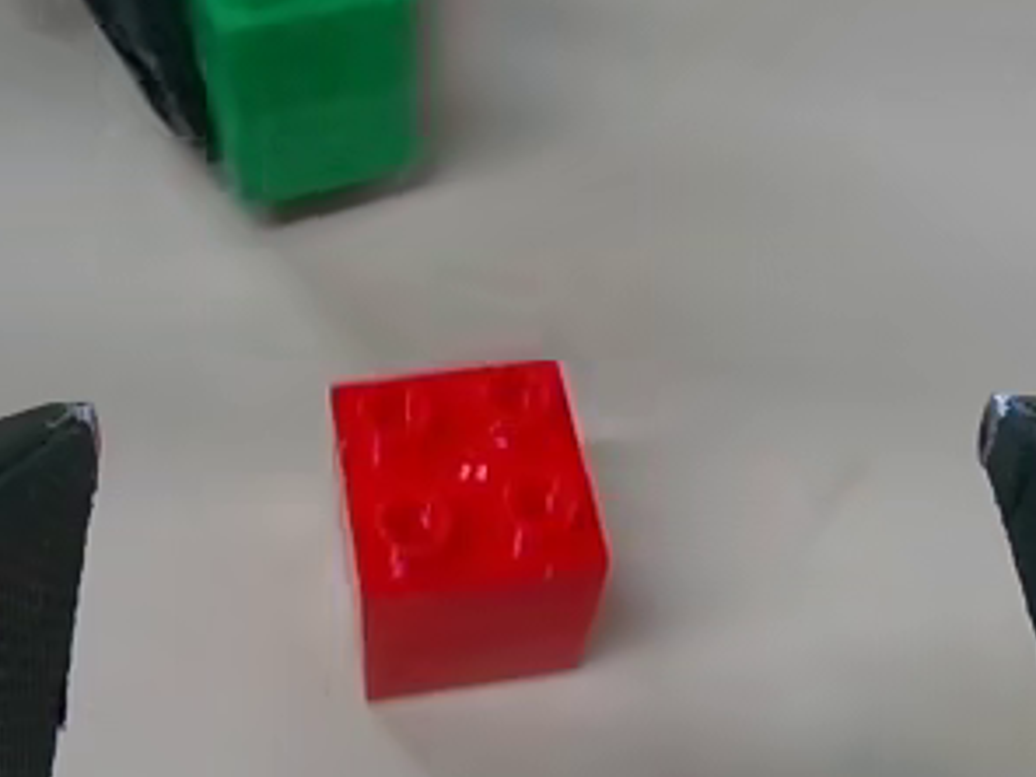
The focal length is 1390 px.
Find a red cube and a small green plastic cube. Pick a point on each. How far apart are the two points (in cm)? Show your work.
Red cube: at (474, 523), depth ≈ 14.9 cm
Small green plastic cube: at (302, 5), depth ≈ 18.9 cm
Gap across the image ≈ 6.8 cm
Depth gap = 18.9 - 14.9 = 4.0 cm
Total distance = √(gap across the image² + depth gap²) = √(6.8² + 4.0²) = 7.9 cm
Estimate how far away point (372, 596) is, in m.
0.144
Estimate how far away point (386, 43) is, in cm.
19.6
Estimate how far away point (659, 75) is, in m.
0.235
